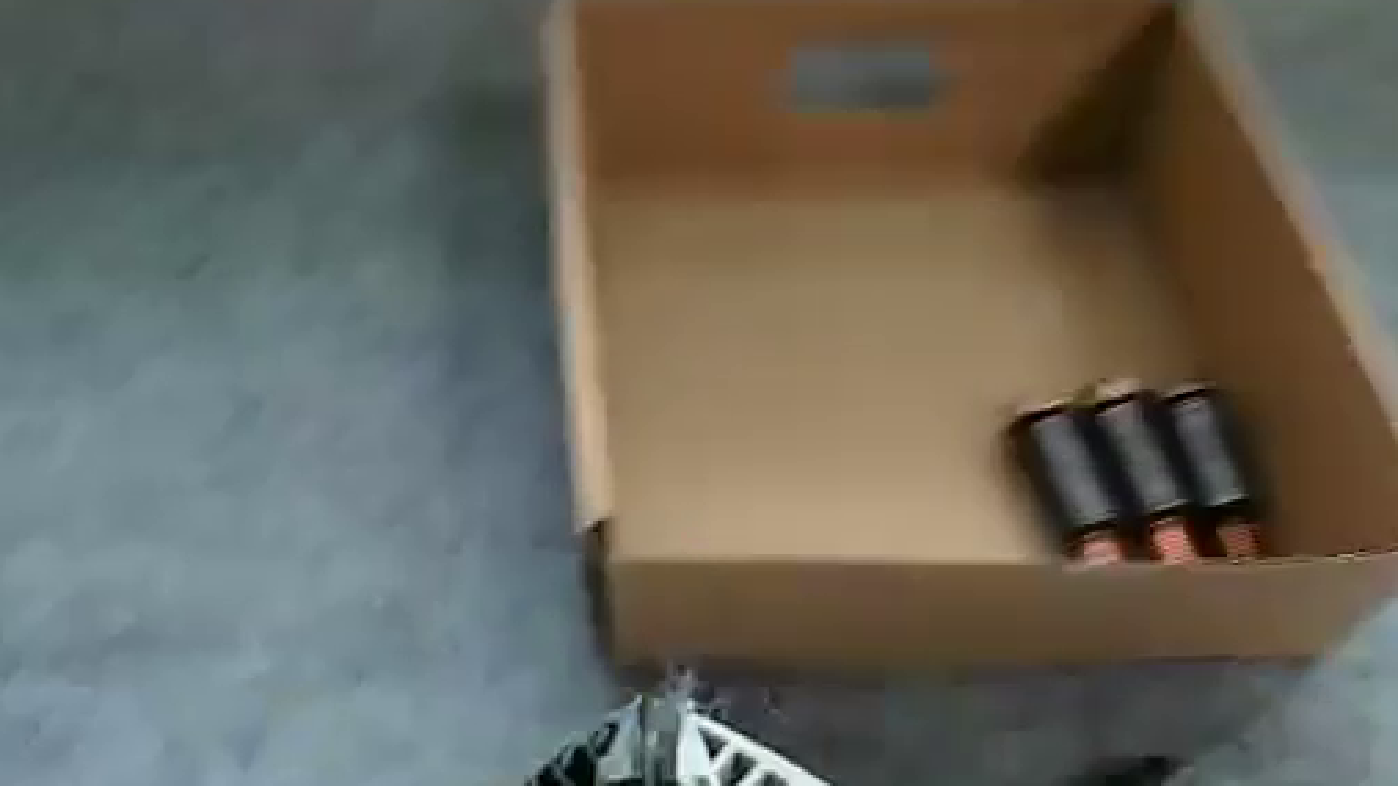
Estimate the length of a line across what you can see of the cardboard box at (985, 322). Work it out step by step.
Actual span ~ 19.0 cm
Edge pixels: (563, 334), (1365, 312)
Apparent span = sqrt((1365 - 563)**2 + (334 - 312)**2) = 802 px
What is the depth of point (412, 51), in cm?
38.9
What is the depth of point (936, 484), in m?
0.333
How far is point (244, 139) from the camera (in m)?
0.366
